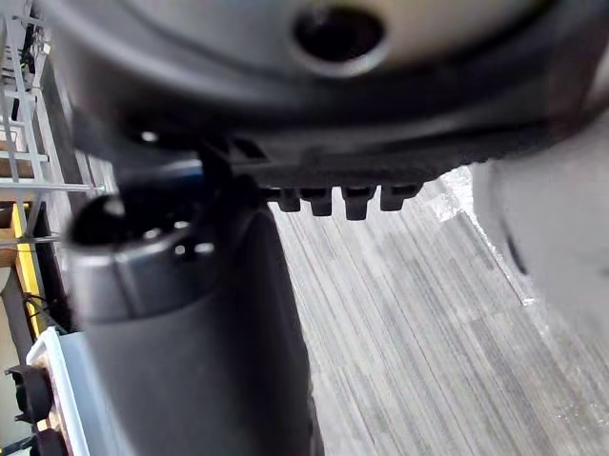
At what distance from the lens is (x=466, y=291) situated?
63.3 cm

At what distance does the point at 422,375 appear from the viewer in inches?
29.19

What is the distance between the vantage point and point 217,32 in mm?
43

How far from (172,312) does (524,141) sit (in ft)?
0.231

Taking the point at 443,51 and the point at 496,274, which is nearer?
the point at 443,51

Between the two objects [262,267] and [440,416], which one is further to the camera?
[440,416]

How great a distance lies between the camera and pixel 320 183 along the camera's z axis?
7.4 cm

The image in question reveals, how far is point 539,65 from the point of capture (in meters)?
0.044

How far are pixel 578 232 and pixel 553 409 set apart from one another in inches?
27.84

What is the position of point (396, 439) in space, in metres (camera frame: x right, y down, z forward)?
(0.274, 0.626, 0.834)

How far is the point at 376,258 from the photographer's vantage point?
2.480 feet

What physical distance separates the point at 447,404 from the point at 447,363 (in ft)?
0.400

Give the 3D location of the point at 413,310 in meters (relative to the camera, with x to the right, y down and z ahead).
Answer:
(0.274, 0.210, 0.716)

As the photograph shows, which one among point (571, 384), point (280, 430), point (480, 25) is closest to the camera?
point (480, 25)

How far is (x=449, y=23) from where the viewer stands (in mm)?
42

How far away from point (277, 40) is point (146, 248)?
0.127ft

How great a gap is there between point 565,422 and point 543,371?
12.1 centimetres

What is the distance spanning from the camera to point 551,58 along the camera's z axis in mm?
43

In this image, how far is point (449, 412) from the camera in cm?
72.2

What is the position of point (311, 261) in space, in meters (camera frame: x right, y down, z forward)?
(0.021, 0.104, 0.886)

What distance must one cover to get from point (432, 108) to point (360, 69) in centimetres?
1.3

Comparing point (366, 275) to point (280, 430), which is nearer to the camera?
point (280, 430)

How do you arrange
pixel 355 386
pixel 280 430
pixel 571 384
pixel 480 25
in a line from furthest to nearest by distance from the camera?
pixel 355 386, pixel 571 384, pixel 280 430, pixel 480 25
